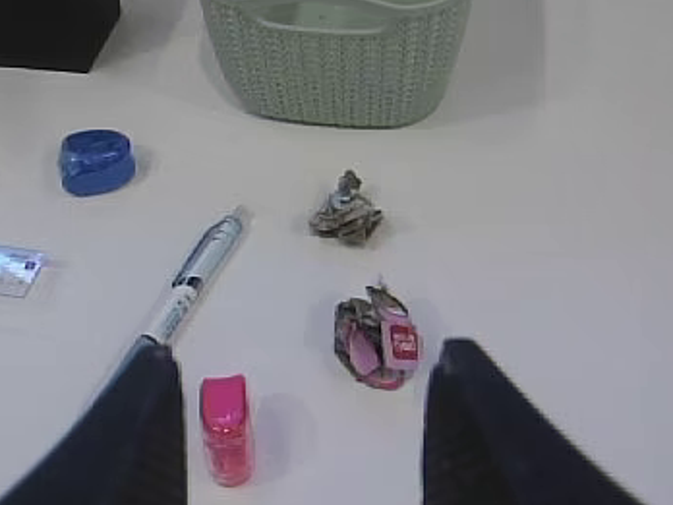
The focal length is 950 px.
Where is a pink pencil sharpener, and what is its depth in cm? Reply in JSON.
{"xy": [223, 395], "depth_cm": 37.8}
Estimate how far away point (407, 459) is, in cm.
39.5
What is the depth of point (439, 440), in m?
0.107
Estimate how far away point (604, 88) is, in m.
0.570
